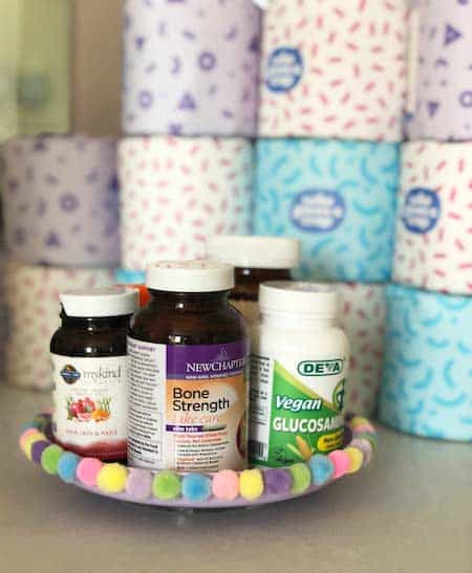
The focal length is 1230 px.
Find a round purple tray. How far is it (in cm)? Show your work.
Pixel: (341, 467)
Endpoints: (33, 461), (369, 461)
Apparent size = 369 - 33 = 336 px
Physical size ≈ 23.8 cm
Distance = focal length * physical size / apparent size = 1230 * 23.8 / 336 = 87.1 cm
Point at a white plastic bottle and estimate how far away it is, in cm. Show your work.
Pixel: (296, 373)
Endpoints: (290, 463), (302, 283)
Apparent size = sqrt((302 - 290)^2 + (463 - 283)^2) = 180 px
Physical size ≈ 12.6 cm
Distance = focal length * physical size / apparent size = 1230 * 12.6 / 180 = 86.1 cm
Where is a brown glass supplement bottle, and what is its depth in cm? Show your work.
Pixel: (189, 372)
Endpoints: (187, 470), (189, 261)
Apparent size = sqrt((189 - 187)^2 + (470 - 261)^2) = 209 px
Physical size ≈ 14.0 cm
Distance = focal length * physical size / apparent size = 1230 * 14.0 / 209 = 82.4 cm
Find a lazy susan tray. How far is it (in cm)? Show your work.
Pixel: (199, 483)
Endpoints: (23, 452), (363, 467)
Apparent size = sqrt((363 - 23)^2 + (467 - 452)^2) = 340 px
Physical size ≈ 22.5 cm
Distance = focal length * physical size / apparent size = 1230 * 22.5 / 340 = 81.4 cm
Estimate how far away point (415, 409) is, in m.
1.054
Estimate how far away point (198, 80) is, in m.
1.084
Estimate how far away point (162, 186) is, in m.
1.100
